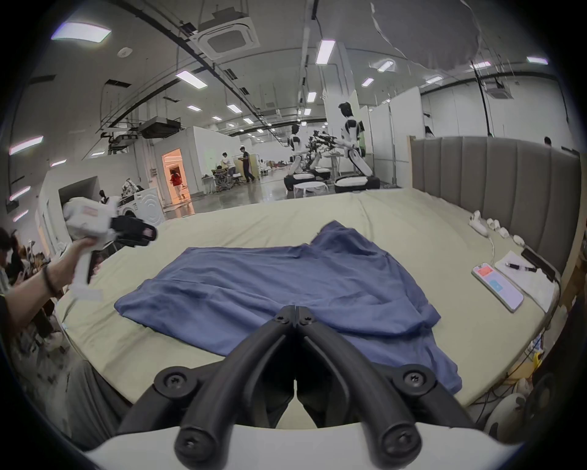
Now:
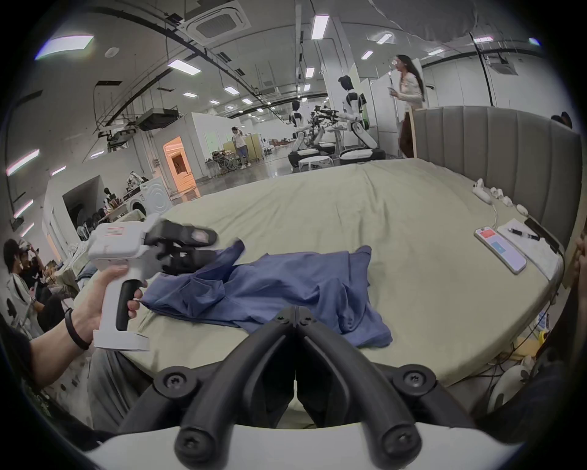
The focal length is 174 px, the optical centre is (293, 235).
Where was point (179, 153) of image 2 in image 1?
[177, 165]
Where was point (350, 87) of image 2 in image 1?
[350, 114]
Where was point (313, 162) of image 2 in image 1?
[308, 188]
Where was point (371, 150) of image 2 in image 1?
[366, 177]
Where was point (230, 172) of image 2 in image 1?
[226, 190]
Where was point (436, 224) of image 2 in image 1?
[432, 259]
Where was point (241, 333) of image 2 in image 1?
hidden
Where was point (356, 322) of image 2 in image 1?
hidden
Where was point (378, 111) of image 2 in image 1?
[375, 139]
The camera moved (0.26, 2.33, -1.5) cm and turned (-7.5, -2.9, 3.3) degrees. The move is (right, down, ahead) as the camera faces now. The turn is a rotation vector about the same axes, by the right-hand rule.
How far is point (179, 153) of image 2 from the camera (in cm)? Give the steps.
In image 1: (177, 165)
Lens distortion: too large to triangulate
Depth by eye ~ 612.3 cm
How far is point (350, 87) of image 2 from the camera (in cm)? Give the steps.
In image 1: (350, 114)
Lens distortion: too large to triangulate
Depth by eye ~ 184.2 cm
